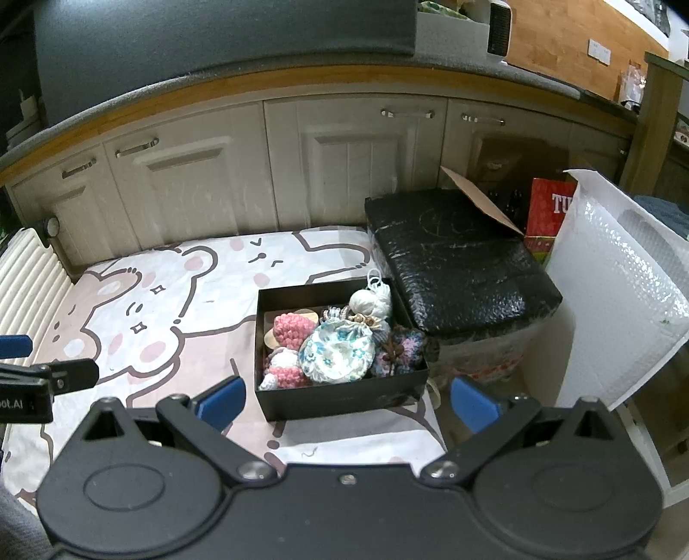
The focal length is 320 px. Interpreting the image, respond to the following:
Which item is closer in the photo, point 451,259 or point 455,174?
point 451,259

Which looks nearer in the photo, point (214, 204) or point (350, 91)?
point (350, 91)

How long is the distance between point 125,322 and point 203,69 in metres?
0.461

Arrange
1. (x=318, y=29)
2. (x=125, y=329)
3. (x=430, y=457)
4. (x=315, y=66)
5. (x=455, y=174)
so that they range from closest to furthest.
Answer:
1. (x=430, y=457)
2. (x=318, y=29)
3. (x=315, y=66)
4. (x=125, y=329)
5. (x=455, y=174)

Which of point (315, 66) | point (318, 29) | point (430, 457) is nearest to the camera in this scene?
point (430, 457)

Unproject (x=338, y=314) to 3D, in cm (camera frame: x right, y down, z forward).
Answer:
(-1.7, 2.3, 45.7)

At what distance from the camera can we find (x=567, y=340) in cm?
44.1

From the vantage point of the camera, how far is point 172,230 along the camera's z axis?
0.625 metres

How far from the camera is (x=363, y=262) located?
59.9 centimetres

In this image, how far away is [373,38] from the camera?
387mm

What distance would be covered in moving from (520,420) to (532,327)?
40.7cm

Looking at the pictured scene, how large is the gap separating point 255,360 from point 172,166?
1.461 ft

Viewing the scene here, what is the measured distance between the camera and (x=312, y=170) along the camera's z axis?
58.9 cm

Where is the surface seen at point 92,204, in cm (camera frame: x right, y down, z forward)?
(-58.3, -21.2, 52.5)

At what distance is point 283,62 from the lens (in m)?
0.401

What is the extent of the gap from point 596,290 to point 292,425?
47.0cm

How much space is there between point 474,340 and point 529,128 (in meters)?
0.505

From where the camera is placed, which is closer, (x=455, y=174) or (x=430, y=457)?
(x=430, y=457)

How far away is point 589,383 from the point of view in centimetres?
38.1

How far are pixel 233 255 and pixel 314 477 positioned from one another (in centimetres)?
61.5

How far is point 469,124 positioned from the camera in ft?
1.795

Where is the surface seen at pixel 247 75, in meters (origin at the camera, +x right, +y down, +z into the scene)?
(-0.167, -0.362, 0.410)

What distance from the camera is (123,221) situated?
22.76 inches
